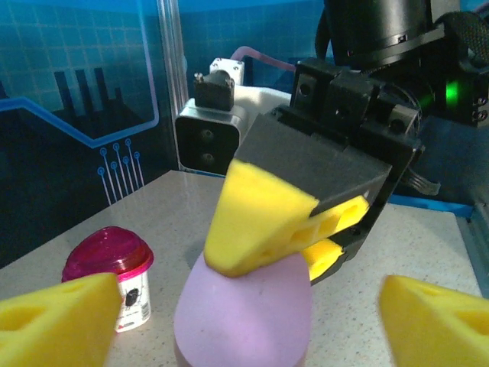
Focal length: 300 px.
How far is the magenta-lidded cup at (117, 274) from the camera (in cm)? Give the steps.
True span: about 11.2 cm
Edges: (81, 241), (150, 304)
Span in pixels = sqrt((150 - 81)^2 + (304 - 241)^2) = 93 px
Depth = focal length * true span / span in pixels = 300 * 11.2 / 93 = 36.1 cm
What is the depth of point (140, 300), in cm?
8.8
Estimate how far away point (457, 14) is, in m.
0.171
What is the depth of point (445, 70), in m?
0.185
